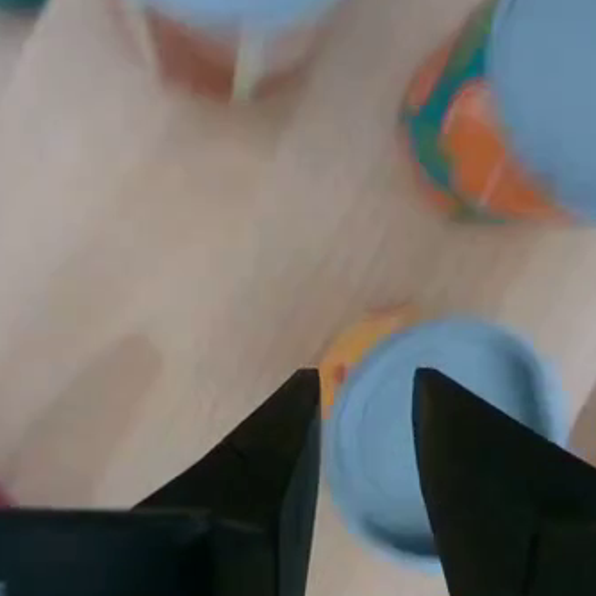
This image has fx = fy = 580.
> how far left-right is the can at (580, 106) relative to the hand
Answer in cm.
Best guess: 4.9cm right.
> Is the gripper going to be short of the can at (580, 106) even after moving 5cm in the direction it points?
No
